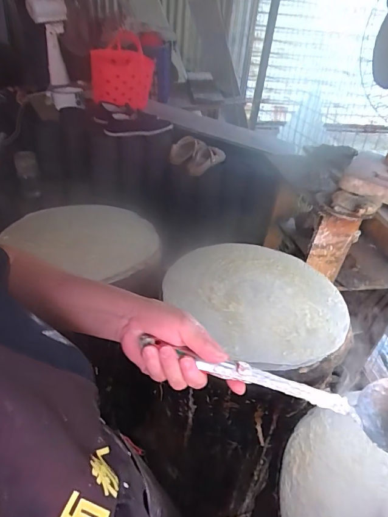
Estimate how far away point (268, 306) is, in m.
0.746
